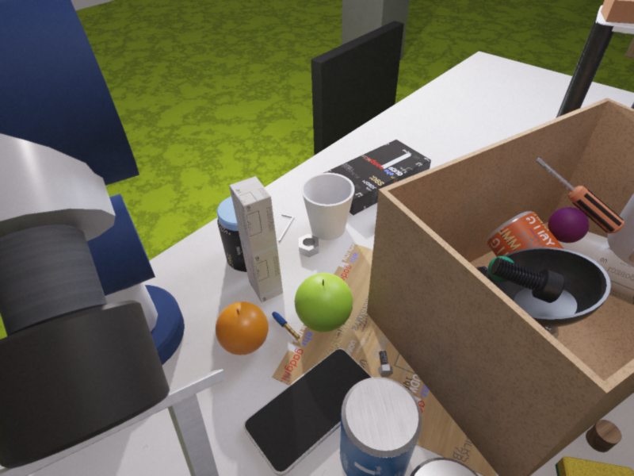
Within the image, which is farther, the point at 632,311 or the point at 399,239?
the point at 632,311

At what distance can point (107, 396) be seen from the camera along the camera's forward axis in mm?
184

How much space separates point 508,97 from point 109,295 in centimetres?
99.1

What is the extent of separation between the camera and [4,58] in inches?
7.30

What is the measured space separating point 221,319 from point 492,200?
0.390 meters

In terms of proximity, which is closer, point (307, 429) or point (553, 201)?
point (307, 429)

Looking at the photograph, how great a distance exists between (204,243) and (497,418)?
1.632 ft

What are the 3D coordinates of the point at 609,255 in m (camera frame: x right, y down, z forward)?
(0.380, 0.022, 0.559)

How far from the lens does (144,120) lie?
98.37 inches

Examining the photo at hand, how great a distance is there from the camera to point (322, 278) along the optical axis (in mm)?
560

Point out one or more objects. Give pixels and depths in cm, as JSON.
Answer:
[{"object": "ball", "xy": [568, 224], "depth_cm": 49.3}, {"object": "box", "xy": [380, 171], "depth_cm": 78.3}, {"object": "cylinder", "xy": [603, 435], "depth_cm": 45.7}, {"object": "phone", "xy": [303, 412], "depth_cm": 50.0}]

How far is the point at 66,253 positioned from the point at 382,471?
0.335 m

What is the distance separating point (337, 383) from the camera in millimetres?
524

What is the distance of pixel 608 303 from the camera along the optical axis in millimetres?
605

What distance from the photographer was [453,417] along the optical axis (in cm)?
49.5

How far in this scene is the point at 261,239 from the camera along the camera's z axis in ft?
1.784

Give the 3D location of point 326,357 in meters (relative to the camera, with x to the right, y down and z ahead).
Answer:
(0.013, 0.152, 0.549)

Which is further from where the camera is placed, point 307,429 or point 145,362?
point 307,429
